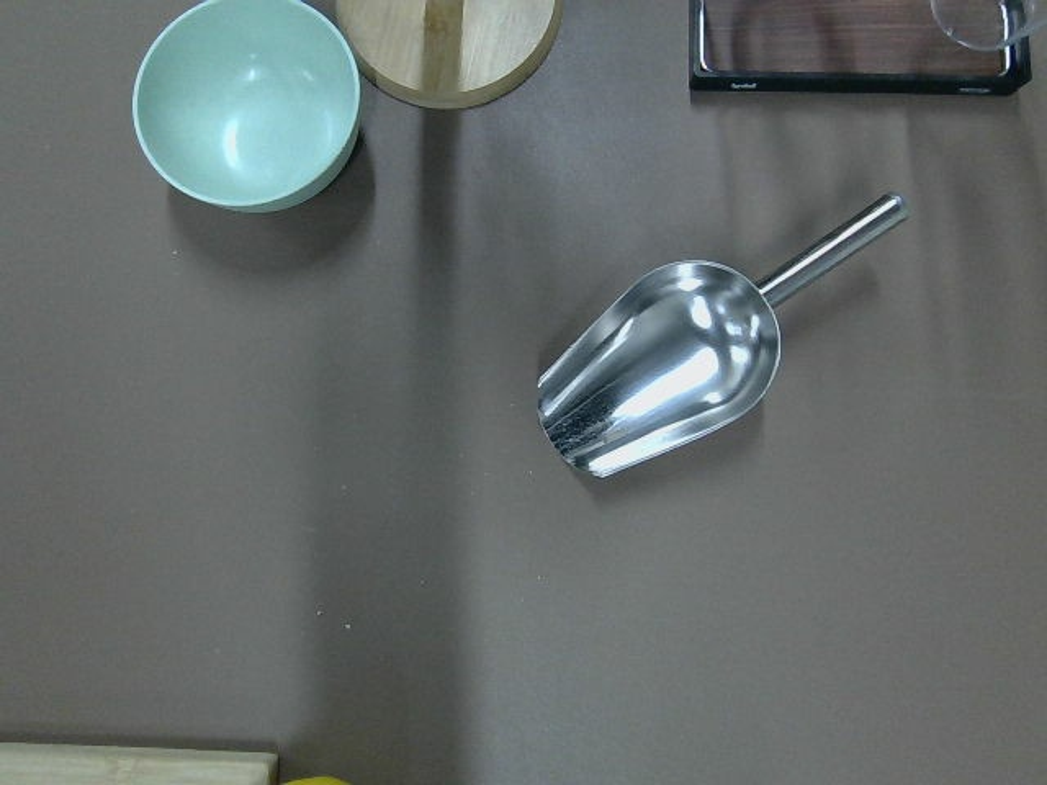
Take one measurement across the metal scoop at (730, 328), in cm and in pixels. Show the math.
Actual size: about 8.5 cm
Opposite edges: (698, 263), (763, 394)
Size in the image = sqrt((763 - 698)^2 + (394 - 263)^2) = 146 px
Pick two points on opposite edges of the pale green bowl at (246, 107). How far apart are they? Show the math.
Actual size: about 13.2 cm
Opposite edges: (133, 106), (359, 106)
Size in the image = 359 - 133 = 226 px
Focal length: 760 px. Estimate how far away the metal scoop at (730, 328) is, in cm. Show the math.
Distance = focal length * actual size / size in the image = 760 * 8.5 / 146 = 44.2 cm
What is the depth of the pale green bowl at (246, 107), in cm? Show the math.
Distance = focal length * actual size / size in the image = 760 * 13.2 / 226 = 44.4 cm
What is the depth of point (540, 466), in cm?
46.3
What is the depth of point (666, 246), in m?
0.48
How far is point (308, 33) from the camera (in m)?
0.46
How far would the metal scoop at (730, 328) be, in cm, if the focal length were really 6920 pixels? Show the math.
Distance = focal length * actual size / size in the image = 6920 * 8.5 / 146 = 402.9 cm
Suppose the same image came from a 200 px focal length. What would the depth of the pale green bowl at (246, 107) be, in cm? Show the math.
Distance = focal length * actual size / size in the image = 200 * 13.2 / 226 = 11.7 cm
